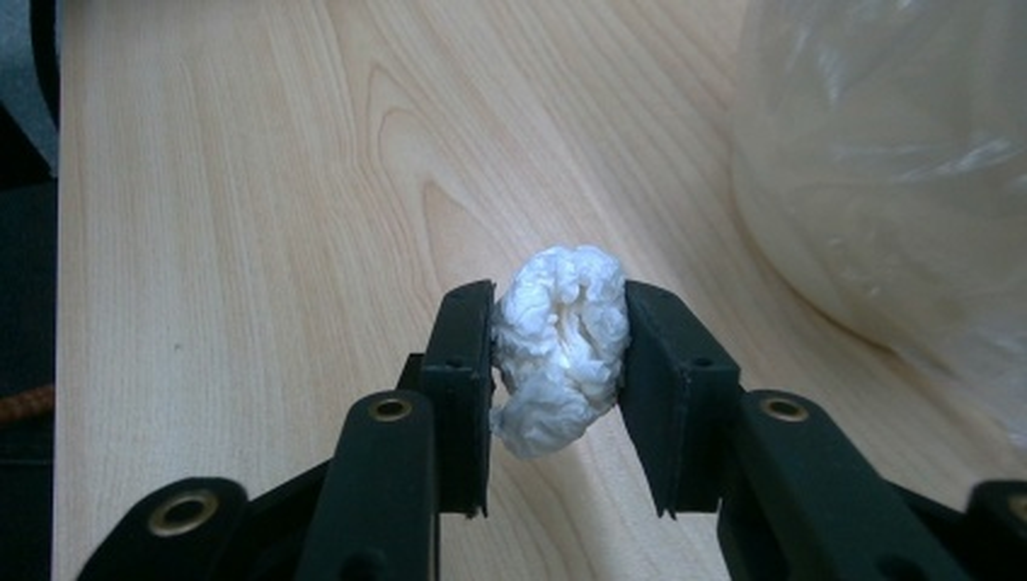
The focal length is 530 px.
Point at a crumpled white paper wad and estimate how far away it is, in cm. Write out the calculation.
Pixel: (558, 347)
Opposite edges: (558, 450), (563, 249)
Size in the image = √((563 − 558)² + (450 − 249)²) = 201 px
Actual size ≈ 3.7 cm
Distance from the camera = focal length × actual size ÷ size in the image = 530 × 3.7 ÷ 201 = 9.8 cm
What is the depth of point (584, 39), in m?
0.231
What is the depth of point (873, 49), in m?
0.100
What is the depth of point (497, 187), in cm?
19.2
